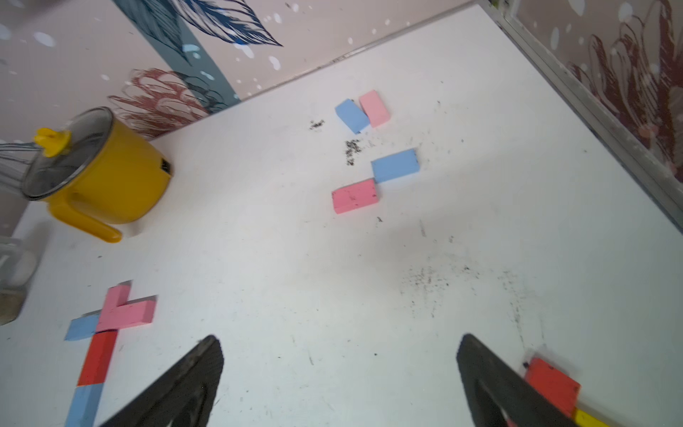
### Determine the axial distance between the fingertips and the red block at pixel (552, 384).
0.054m.

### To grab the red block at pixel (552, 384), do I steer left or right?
Right.

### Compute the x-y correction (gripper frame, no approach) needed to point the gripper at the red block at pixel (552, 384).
0.173m right / 0.117m down.

